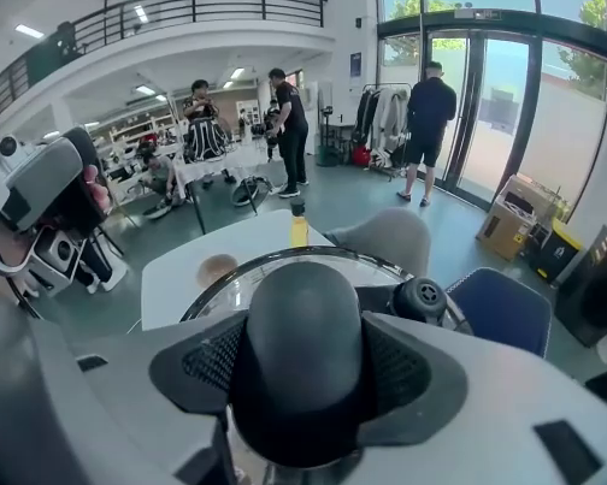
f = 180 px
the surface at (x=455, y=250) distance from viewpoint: 71 in
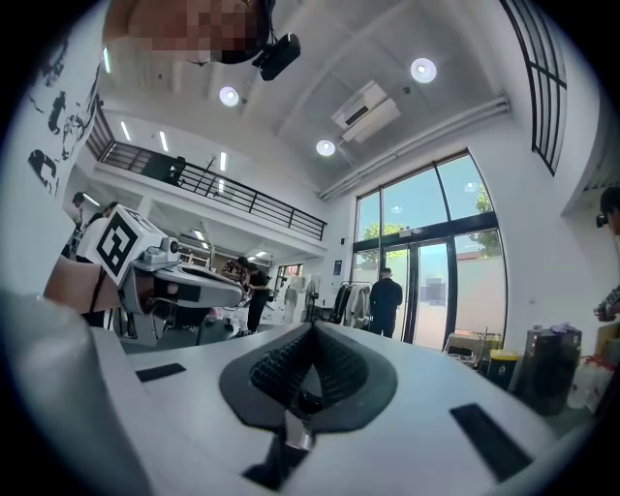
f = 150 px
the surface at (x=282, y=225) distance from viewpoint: 216 in
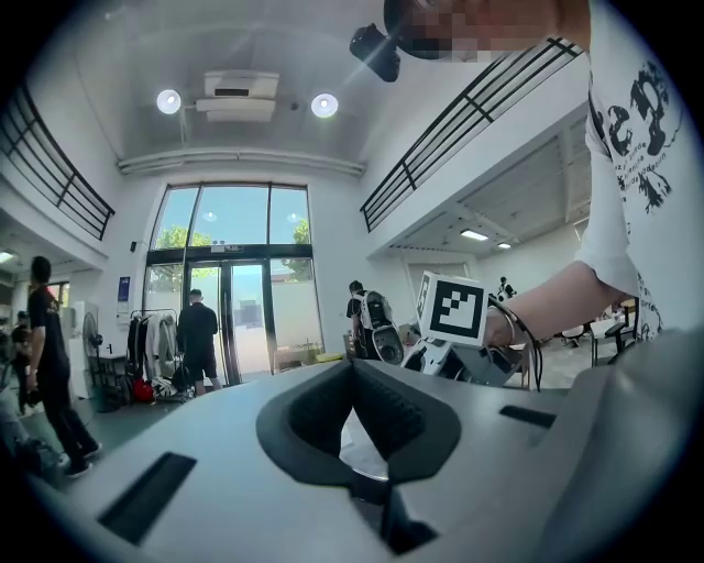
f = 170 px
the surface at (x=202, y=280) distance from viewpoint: 119 in
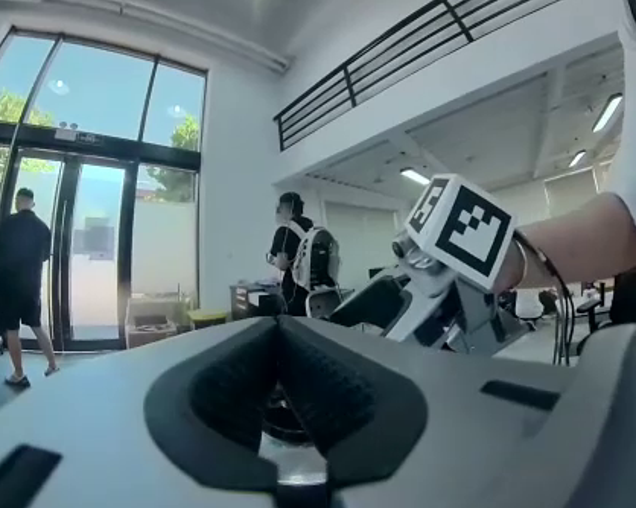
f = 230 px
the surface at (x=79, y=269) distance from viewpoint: 88 in
